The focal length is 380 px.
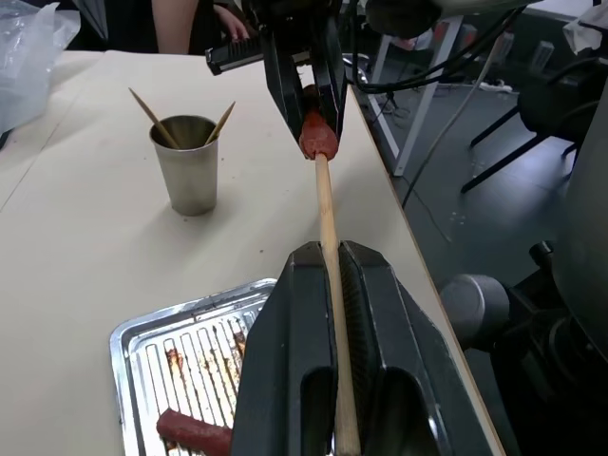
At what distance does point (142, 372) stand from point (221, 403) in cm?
6.0

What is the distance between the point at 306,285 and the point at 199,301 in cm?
24.2

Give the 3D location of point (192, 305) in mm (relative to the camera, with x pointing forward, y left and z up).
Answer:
(292, 86, -57)

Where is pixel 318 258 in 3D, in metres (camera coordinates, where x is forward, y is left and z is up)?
(0.081, -0.003, -0.006)

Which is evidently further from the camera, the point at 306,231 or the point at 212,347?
the point at 306,231

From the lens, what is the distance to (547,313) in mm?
421

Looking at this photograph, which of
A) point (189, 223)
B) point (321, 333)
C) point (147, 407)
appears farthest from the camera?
point (189, 223)

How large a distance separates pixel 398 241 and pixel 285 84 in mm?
221

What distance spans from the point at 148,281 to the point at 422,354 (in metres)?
0.294

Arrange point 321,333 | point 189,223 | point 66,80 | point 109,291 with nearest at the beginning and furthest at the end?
point 321,333
point 109,291
point 189,223
point 66,80

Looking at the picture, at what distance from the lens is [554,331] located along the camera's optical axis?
0.389 meters

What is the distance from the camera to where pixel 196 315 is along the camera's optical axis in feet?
0.936

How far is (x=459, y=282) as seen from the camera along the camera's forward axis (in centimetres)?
51.4

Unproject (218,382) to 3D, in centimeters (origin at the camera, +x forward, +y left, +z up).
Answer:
(25.1, 5.7, -10.1)

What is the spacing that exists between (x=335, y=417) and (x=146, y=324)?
0.808 feet

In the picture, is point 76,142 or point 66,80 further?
point 66,80

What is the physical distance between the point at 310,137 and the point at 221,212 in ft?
0.764

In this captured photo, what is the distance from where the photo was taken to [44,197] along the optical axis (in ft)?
1.257

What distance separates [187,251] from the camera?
34.3 centimetres

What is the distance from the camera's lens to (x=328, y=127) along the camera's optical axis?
0.569ft

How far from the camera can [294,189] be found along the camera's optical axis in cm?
41.5

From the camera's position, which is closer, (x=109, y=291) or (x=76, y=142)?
(x=109, y=291)

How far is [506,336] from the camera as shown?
1.484 ft
